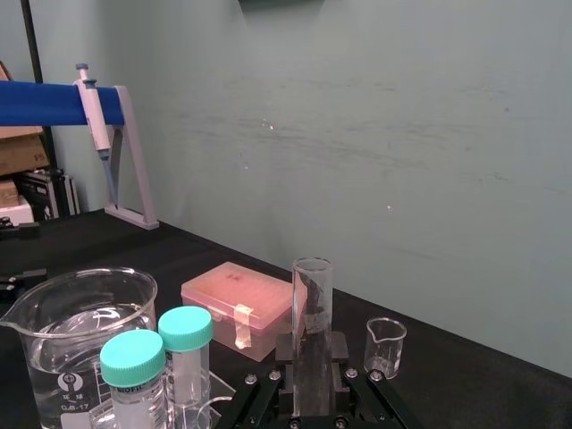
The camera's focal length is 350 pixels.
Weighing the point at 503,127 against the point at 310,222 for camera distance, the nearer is the point at 503,127.
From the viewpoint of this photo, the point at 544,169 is 0.569 m away.
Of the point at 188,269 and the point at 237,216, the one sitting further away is the point at 237,216.
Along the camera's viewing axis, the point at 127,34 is 1.125 m out.
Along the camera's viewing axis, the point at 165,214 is 1.244 m out.
